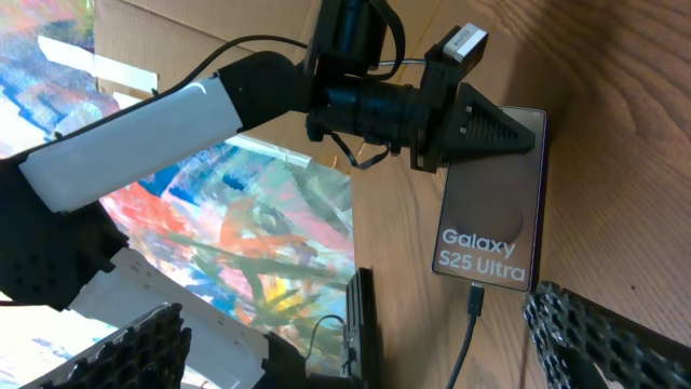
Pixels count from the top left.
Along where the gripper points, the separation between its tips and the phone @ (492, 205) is 7.7 inches.
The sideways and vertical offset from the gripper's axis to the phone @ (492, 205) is 5.0 inches to the right and 2.4 inches down.
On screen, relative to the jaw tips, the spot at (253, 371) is lower.
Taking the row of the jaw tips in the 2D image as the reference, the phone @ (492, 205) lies above it.
